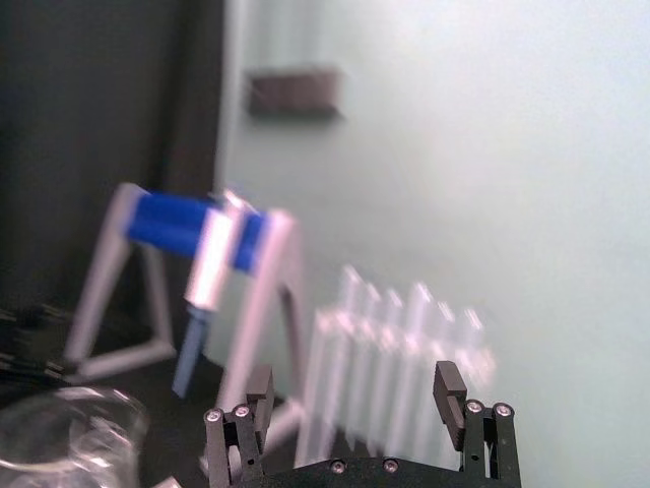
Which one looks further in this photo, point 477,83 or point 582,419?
point 477,83

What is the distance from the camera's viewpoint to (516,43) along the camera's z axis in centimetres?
65.8

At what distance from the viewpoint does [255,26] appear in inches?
38.71

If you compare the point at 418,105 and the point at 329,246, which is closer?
the point at 418,105

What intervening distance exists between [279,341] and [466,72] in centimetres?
72.5

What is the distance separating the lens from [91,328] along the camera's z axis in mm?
576

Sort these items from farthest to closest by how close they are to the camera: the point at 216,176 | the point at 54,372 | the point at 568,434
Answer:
the point at 216,176, the point at 568,434, the point at 54,372

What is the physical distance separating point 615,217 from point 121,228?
723 mm

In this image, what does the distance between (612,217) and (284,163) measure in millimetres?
658

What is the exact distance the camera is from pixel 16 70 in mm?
727

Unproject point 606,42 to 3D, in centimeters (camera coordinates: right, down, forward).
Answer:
(42.0, -30.1, 59.0)

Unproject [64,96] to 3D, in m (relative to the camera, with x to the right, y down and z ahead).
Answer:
(-0.518, -0.296, 0.789)

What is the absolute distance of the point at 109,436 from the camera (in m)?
0.323

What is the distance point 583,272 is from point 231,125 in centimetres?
86.3

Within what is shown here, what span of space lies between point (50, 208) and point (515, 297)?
0.918 metres

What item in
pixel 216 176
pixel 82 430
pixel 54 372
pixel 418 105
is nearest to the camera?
pixel 82 430

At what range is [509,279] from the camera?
67.7 centimetres

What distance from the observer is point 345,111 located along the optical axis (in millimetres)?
849

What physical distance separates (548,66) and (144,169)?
84.7cm

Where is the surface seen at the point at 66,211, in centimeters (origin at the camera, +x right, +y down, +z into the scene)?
(-55.0, -7.0, 84.5)

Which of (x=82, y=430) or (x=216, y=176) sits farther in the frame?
(x=216, y=176)

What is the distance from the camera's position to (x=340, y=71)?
2.792 ft

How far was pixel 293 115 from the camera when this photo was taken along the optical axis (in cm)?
93.2
